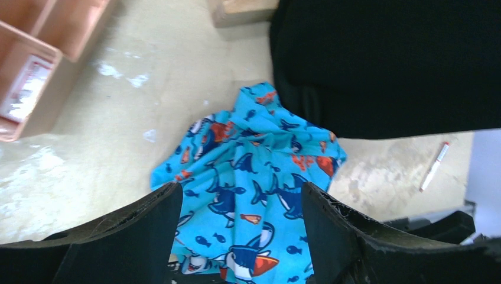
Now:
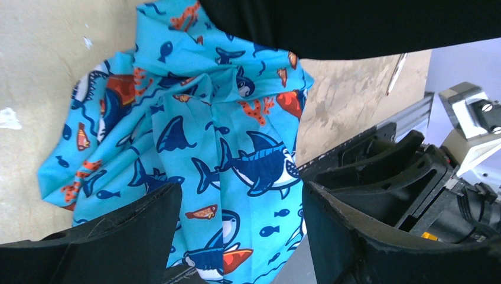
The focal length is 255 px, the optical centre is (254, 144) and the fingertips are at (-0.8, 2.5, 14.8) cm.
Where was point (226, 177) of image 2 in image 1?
[272, 199]
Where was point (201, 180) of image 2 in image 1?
[255, 196]
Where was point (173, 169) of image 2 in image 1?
[240, 182]
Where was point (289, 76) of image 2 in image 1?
[328, 146]
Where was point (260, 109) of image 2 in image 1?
[303, 161]
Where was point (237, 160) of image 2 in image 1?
[281, 190]
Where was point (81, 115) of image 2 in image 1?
[190, 142]
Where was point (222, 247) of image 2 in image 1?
[257, 249]
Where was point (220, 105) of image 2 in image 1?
[277, 153]
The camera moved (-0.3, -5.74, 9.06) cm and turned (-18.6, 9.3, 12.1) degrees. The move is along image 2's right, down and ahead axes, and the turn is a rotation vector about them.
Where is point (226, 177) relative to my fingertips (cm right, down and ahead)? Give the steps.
Same point in image 1: (272, 199)
Lens distortion: small
Without the rotation = (272, 199) rotated by (18.6, -9.3, -12.1) degrees = (233, 115)
Disparity in y = 115 - 177 = -62 px
Pixels from centre = 115 - 144 = -29 px
Depth = (focal length × move down - pixels from centre × move ahead) / disparity = (255 × (-5.74) - (-29) × 9.06) / (-62) = (-1463.7 - (-262.74)) / (-62) = -1200.96 / (-62) = 19.4 cm
Right of the camera = (x - centre x) × depth / focal length = (226 - 254) × 19.4 / 255 = -2.1 cm
Down from the camera = (y - centre y) × depth / focal length = (177 - 144) × 19.4 / 255 = 2.5 cm
From the fingertips = (right, down, depth) - fingertips = (-2.1, 2.5, 19.4) - (-0.8, 2.5, 14.8) = (-1.3, 0.0, 4.6) cm
Between the fingers? no
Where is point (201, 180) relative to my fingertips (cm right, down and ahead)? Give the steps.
Same point in image 1: (255, 196)
Lens distortion: small
Without the rotation = (255, 196) rotated by (18.6, -9.3, -12.1) degrees = (216, 116)
Disparity in y = 116 - 180 = -64 px
Pixels from centre = 116 - 144 = -28 px
Depth = (focal length × move down - pixels from centre × move ahead) / disparity = (255 × (-5.74) - (-28) × 9.06) / (-64) = (-1463.7 - (-253.68)) / (-64) = -1210.02 / (-64) = 18.9 cm
Right of the camera = (x - centre x) × depth / focal length = (201 - 254) × 18.9 / 255 = -3.9 cm
Down from the camera = (y - centre y) × depth / focal length = (180 - 144) × 18.9 / 255 = 2.7 cm
From the fingertips = (right, down, depth) - fingertips = (-3.9, 2.7, 18.9) - (-0.8, 2.5, 14.8) = (-3.1, 0.2, 4.1) cm
Between the fingers? no
